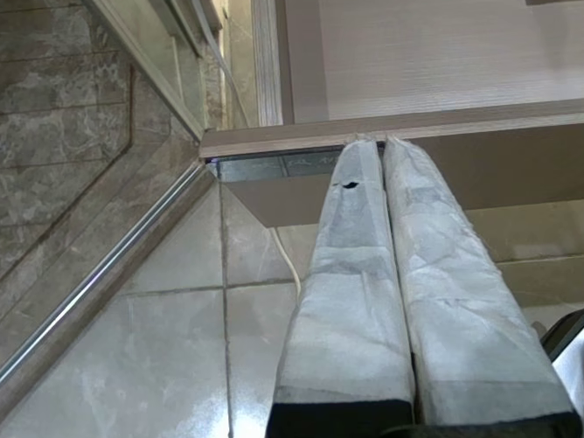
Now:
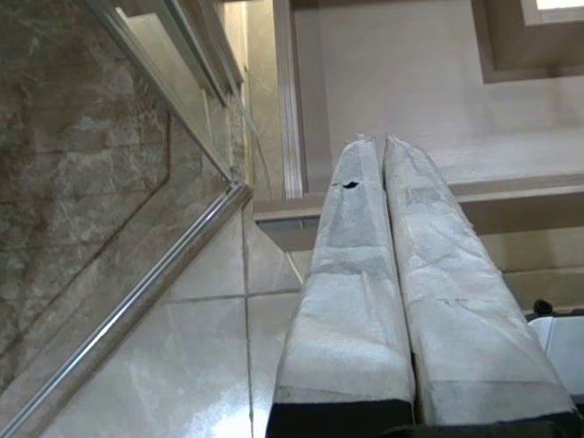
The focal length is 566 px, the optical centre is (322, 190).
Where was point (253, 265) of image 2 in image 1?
[233, 249]
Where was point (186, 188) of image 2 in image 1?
[151, 156]
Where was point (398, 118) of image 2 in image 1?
[413, 49]
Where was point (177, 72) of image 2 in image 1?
out of view
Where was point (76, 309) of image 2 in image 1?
[14, 303]
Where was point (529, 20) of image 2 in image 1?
out of view
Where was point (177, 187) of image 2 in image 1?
[141, 155]
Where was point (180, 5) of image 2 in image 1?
out of view
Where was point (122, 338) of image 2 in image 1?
[72, 340]
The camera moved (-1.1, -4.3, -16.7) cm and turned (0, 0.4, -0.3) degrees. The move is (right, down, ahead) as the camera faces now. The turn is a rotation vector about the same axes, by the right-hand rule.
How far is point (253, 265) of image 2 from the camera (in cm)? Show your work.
Match in image 1: (233, 249)
Lens distortion: small
With the camera's turn undone = (233, 249) rotated by (0, -0.4, 0.3) degrees = (229, 249)
Shift in x = 229 - 253 = -24 px
Pixels from centre = 229 - 322 = -93 px
Depth = (focal length × move right - pixels from centre × move ahead) / shift = (566 × (-1.1) - (-93) × (-16.7)) / (-24) = (-622.6 - 1553.1) / (-24) = -2175.7 / (-24) = 90.7 cm
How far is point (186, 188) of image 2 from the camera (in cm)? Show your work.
Match in image 1: (151, 156)
Lens distortion: small
With the camera's turn undone = (151, 156) rotated by (0, -0.4, 0.3) degrees = (147, 155)
Shift in x = 147 - 186 = -39 px
Pixels from centre = 147 - 322 = -175 px
Depth = (focal length × move right - pixels from centre × move ahead) / shift = (566 × (-1.1) - (-175) × (-16.7)) / (-39) = (-622.6 - 2922.5) / (-39) = -3545.1 / (-39) = 90.9 cm
